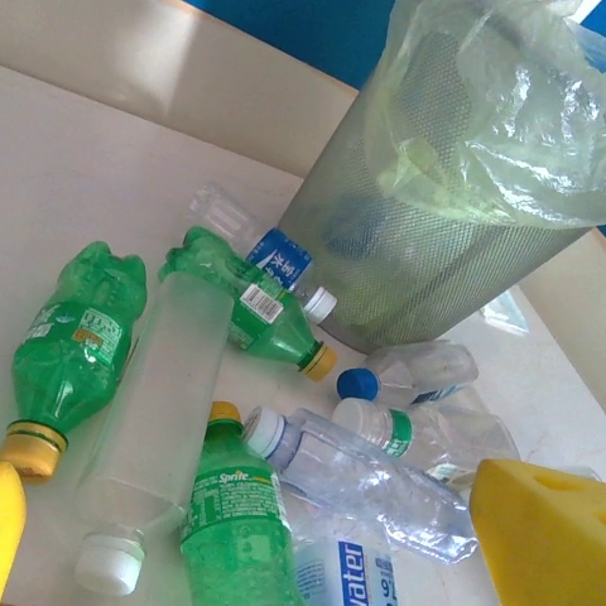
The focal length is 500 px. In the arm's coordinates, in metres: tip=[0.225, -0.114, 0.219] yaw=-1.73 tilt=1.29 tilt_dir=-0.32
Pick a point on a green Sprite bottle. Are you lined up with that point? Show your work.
Green Sprite bottle: pixel (235, 533)
Going straight down, the gripper lands: below the picture
Error right in the picture ≈ 0.079 m
Error up in the picture ≈ 0.056 m
Picture right, in the arm's axes = (cos(yaw), sin(yaw)) = (cos(-1.73), sin(-1.73)) = (-0.159, -0.987)
Picture up, in the arm's axes = (-sin(yaw), cos(yaw)) = (0.987, -0.159)
Move = error right · picture right + error up · picture up = 0.079 · (-0.159, -0.987) + 0.056 · (0.987, -0.159) = (0.043, -0.087) m
Target = tip + move = (0.225, -0.114) + (0.043, -0.087) = (0.268, -0.201) m
Distance to move = √(0.043² + (-0.087)²) = 0.097 m
Lined up (within 0.02 m)? 0.097 ≥ 0.02, so no
